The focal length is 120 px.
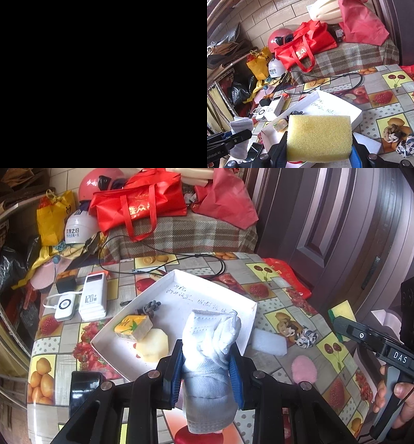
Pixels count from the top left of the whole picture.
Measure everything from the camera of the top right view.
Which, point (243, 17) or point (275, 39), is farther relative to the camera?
point (243, 17)

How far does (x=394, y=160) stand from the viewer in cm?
18.0

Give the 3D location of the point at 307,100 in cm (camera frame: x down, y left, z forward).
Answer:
(6.8, 1.4, 49.7)

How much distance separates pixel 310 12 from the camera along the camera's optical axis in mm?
698

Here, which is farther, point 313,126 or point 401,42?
point 401,42

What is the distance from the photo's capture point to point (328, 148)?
0.270ft

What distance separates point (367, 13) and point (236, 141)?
78.2 cm

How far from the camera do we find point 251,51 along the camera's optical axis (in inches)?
37.85

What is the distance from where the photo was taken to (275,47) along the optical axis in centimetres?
84.9

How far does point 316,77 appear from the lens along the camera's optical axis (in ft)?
2.66

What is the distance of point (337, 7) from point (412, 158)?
31.72 inches

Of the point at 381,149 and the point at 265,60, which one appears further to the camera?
the point at 265,60

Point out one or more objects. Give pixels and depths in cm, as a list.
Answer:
- yellow sponge [319,138]: 8.8 cm

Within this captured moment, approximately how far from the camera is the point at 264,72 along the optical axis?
975mm

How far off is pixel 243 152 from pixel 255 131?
1.187 ft

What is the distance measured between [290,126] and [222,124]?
1.61m

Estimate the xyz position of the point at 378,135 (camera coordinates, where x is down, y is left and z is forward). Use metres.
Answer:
(0.135, -0.186, 0.263)

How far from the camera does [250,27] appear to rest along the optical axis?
101.7cm
